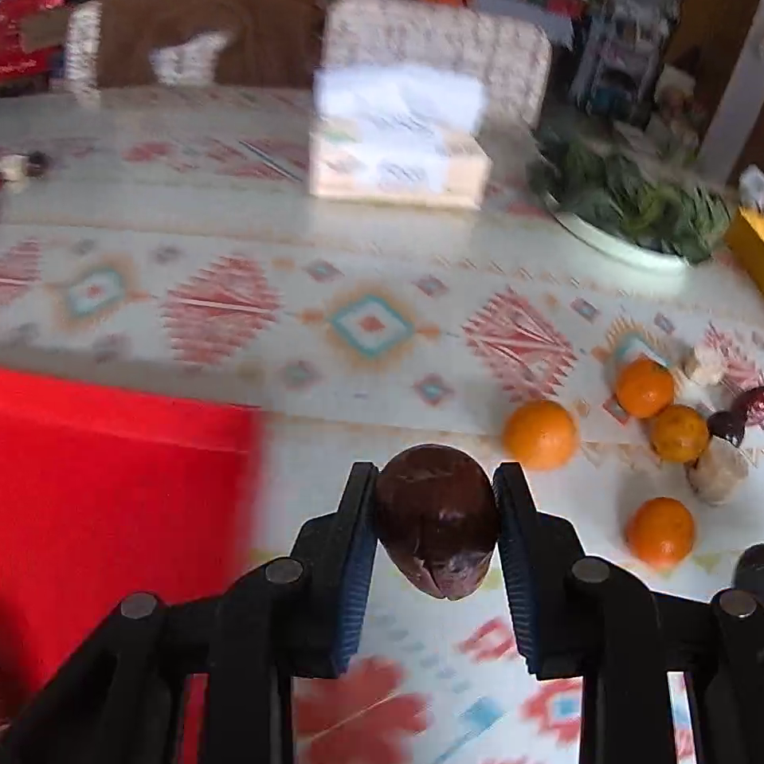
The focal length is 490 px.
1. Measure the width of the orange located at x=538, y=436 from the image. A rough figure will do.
The estimated width of the orange located at x=538, y=436 is 3 centimetres.
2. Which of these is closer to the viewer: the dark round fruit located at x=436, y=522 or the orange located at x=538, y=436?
Depth-wise, of the dark round fruit located at x=436, y=522 and the orange located at x=538, y=436, the nearer is the dark round fruit.
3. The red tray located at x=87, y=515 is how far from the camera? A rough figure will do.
From the lens, the red tray located at x=87, y=515 is about 16 centimetres away.
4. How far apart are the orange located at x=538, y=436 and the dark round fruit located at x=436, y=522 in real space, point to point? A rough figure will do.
The orange located at x=538, y=436 and the dark round fruit located at x=436, y=522 are 13 centimetres apart.
